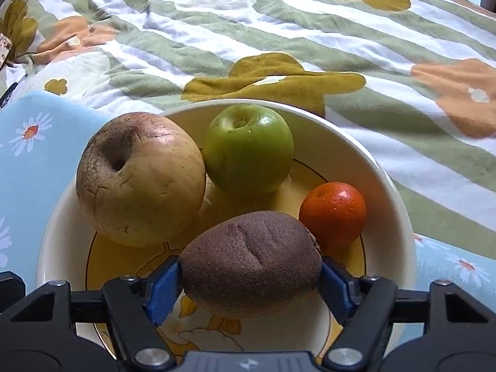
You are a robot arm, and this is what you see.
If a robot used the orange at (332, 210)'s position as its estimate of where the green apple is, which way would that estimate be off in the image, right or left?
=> Right.
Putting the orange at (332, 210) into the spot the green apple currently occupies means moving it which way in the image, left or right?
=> Left.
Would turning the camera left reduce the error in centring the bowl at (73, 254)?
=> Yes.
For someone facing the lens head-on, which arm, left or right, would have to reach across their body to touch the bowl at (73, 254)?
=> Left.
